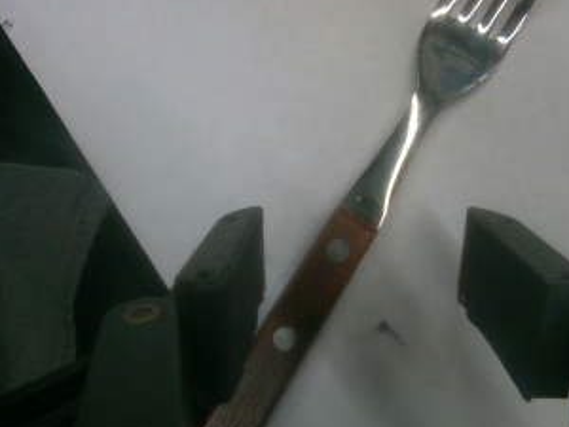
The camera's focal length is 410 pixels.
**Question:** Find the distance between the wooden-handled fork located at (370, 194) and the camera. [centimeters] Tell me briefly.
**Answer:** The wooden-handled fork located at (370, 194) sits about 11.6 cm away.

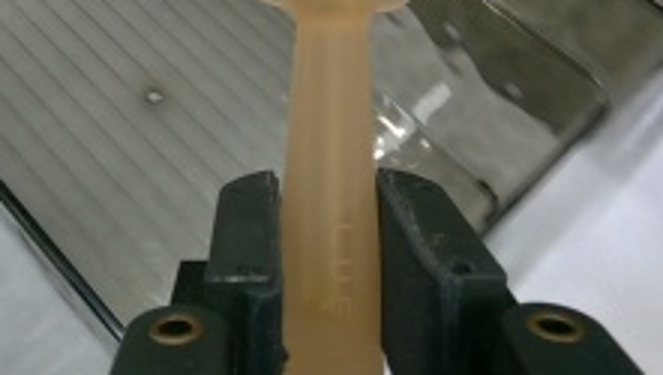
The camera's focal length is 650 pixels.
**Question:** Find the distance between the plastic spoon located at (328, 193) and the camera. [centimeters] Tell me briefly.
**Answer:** The plastic spoon located at (328, 193) sits about 8.7 cm away.

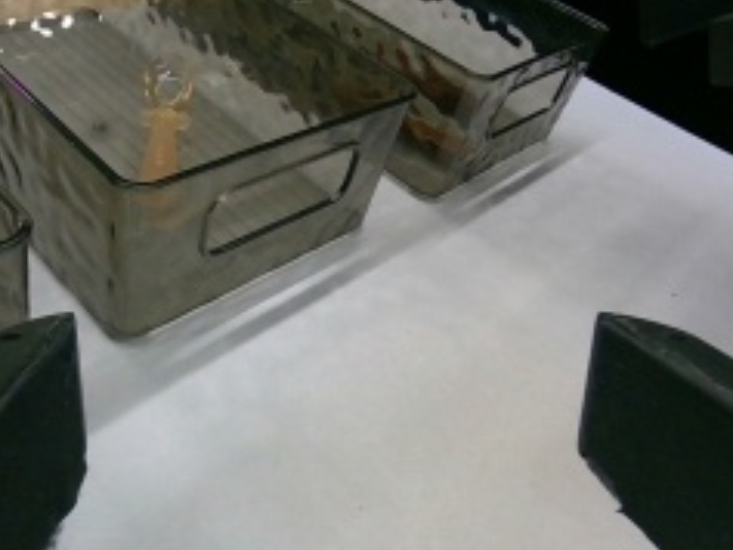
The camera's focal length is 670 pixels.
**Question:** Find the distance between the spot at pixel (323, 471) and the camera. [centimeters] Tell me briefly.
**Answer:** The spot at pixel (323, 471) sits about 23.6 cm away.

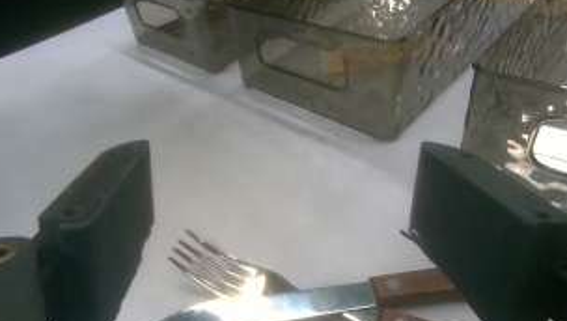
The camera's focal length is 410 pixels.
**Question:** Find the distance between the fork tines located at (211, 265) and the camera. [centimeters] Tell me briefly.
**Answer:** The fork tines located at (211, 265) sits about 22.4 cm away.

